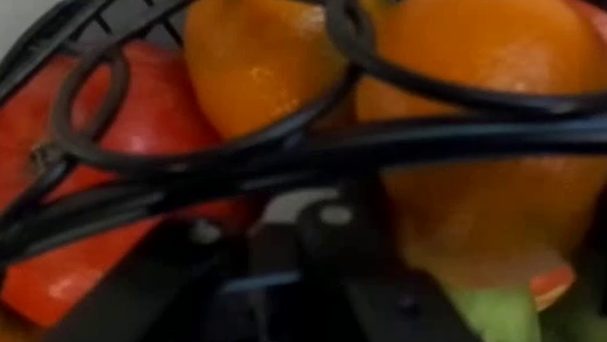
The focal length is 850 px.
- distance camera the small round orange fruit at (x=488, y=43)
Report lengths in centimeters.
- 13.2 centimeters
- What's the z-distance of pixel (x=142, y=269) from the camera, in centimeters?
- 11.3 centimeters
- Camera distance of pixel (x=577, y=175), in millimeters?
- 135 millimeters
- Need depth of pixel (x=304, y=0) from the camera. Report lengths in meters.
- 0.145 meters
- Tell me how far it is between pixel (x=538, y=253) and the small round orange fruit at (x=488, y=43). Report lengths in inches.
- 1.4 inches
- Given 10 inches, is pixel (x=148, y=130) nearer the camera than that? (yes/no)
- yes
